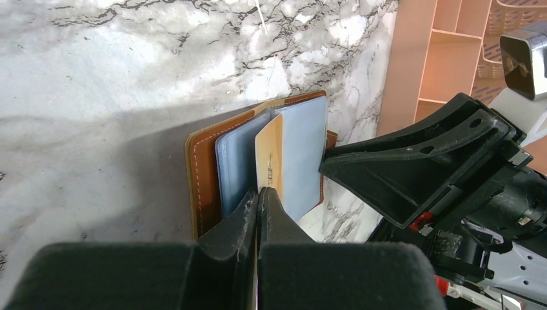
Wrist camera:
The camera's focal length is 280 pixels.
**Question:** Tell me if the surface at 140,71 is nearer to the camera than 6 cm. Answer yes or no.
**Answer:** No.

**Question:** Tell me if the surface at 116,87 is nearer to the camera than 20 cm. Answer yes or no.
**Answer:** Yes.

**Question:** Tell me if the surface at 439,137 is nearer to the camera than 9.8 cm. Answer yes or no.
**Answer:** No.

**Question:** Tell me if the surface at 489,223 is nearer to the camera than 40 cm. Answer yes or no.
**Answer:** Yes.

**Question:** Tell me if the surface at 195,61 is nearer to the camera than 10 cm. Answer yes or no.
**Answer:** No.

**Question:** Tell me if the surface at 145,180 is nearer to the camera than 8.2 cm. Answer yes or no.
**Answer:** No.

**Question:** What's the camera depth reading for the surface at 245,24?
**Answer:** 15.4 cm.

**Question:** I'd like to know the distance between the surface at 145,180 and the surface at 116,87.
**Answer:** 4.1 cm.

